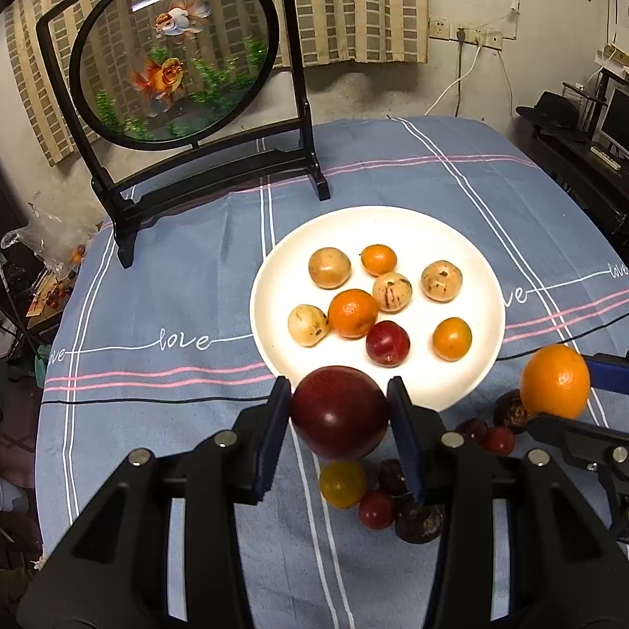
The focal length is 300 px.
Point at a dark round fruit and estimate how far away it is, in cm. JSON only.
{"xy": [338, 409], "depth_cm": 10.2}
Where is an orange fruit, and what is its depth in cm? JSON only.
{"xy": [556, 376], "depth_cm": 9.8}
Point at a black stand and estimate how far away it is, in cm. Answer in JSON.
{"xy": [129, 215], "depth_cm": 39.6}
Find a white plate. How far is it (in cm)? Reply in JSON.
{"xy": [435, 383], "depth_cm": 25.4}
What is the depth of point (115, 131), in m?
0.281
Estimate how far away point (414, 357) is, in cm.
27.2
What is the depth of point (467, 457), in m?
0.067
